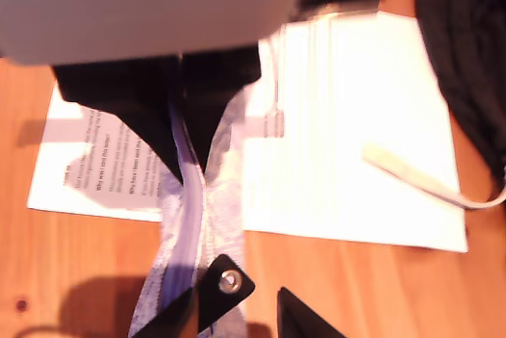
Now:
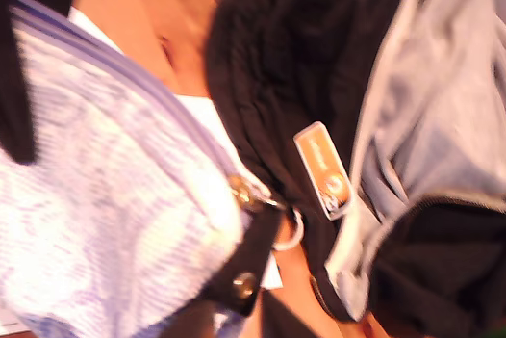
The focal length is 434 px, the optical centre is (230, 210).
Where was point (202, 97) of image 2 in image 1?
[406, 16]
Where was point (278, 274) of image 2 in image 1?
[464, 239]
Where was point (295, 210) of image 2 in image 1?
out of view
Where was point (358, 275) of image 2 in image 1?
out of view
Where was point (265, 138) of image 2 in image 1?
[480, 70]
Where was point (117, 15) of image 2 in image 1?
out of view
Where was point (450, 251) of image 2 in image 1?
out of view
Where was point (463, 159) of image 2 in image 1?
out of view
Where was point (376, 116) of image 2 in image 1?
out of view
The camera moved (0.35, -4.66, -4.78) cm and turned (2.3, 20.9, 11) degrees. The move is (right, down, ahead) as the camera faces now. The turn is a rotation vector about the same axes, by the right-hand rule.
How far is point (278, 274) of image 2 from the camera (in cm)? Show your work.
Same point in image 1: (464, 239)
Lens distortion: small
Without the rotation = (464, 239) rotated by (-2.3, -20.9, -11) degrees = (290, 226)
Shift in y = 226 - 274 = -48 px
Pixels from centre = 226 - 210 = 16 px
Depth = (focal length · move down - pixels from centre · move ahead) / shift = (434 · (-4.66) - 16 · (-4.78)) / (-48) = (-2022.44 - (-76.48)) / (-48) = -1945.96 / (-48) = 40.5 cm
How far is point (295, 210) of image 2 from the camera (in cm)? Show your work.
Same point in image 1: out of view, so can't triangulate
Depth ≈ 42.2 cm
